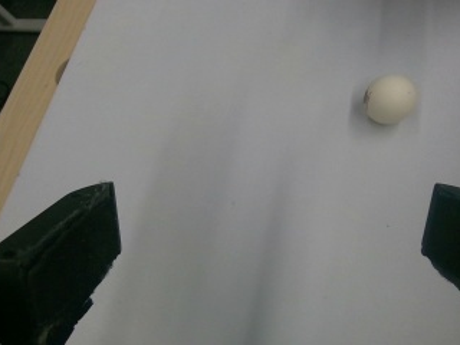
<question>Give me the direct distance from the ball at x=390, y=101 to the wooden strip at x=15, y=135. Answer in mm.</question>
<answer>433 mm</answer>
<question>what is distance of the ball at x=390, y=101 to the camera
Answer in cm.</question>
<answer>23.9 cm</answer>
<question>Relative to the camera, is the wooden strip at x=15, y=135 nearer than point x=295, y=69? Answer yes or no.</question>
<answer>No</answer>
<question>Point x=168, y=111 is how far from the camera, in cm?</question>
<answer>33.4 cm</answer>
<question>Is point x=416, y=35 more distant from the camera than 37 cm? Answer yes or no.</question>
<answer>No</answer>
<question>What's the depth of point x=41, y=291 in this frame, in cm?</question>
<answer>5.8 cm</answer>
